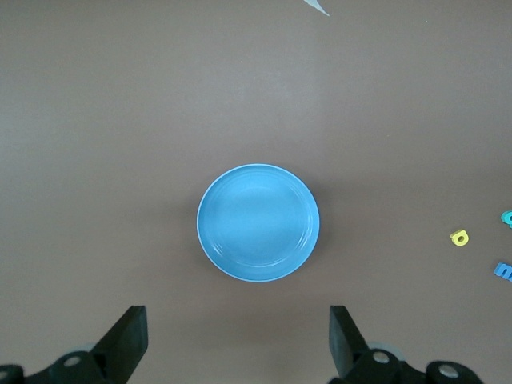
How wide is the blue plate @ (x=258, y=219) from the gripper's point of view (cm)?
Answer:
I'd estimate 19.6 cm.
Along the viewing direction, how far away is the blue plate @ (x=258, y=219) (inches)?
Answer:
20.3 in.
